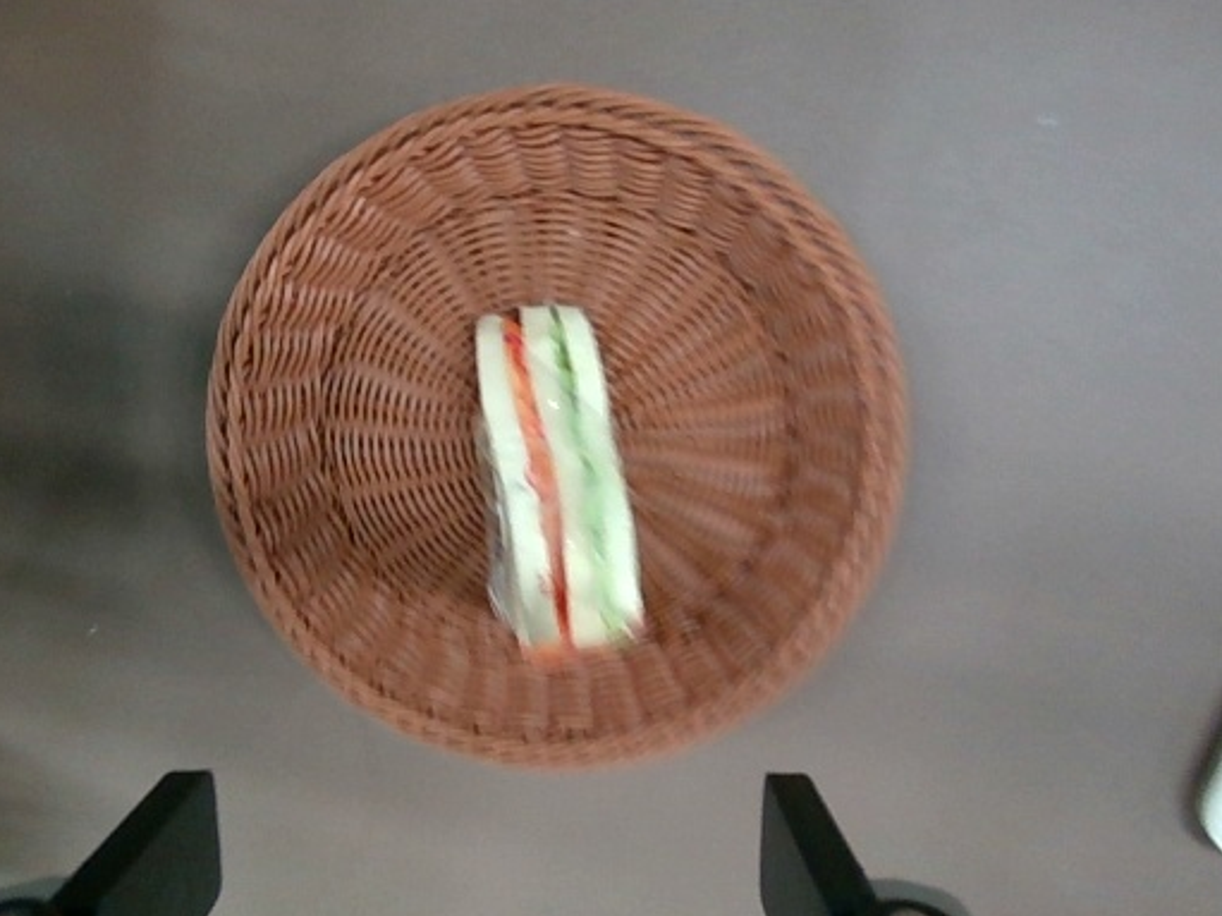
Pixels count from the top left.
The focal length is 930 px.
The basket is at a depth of 16.5 inches.
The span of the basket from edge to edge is 11.6 inches.
